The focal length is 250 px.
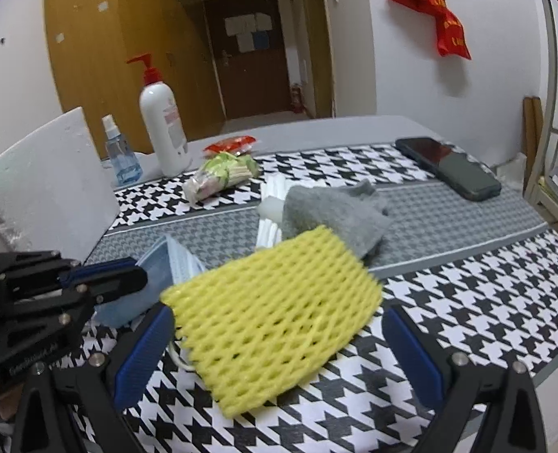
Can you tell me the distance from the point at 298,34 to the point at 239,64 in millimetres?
1000

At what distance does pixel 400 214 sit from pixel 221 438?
0.23m

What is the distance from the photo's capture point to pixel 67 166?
0.20 m

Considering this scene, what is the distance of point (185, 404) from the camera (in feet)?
0.37

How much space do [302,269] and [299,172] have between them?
194 millimetres

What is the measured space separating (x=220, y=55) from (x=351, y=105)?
259.1cm

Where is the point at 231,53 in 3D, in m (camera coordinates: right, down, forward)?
(-0.679, -2.528, 2.962)

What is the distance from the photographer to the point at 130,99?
1103 mm

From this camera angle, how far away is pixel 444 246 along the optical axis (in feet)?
0.59

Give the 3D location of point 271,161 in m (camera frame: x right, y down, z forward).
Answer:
(-0.010, -0.091, 0.341)

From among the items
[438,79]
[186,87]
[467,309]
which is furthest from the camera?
[186,87]

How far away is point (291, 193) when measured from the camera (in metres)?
0.19

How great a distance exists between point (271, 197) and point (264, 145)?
0.20 meters

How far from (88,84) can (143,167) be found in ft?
4.11

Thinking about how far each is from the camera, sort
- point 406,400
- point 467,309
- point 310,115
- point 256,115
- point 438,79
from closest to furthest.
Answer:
1. point 406,400
2. point 467,309
3. point 438,79
4. point 310,115
5. point 256,115

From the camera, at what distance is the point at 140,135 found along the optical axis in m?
1.25

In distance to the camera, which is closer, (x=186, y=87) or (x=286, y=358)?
(x=286, y=358)

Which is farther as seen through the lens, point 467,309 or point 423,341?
point 467,309

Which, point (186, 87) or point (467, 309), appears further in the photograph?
point (186, 87)

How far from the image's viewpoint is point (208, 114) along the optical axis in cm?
261.6

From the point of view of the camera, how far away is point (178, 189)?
0.32 meters

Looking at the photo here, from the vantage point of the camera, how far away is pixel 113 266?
13.8 cm

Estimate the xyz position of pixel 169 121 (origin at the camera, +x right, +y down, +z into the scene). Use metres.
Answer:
(-0.157, -0.152, 0.314)
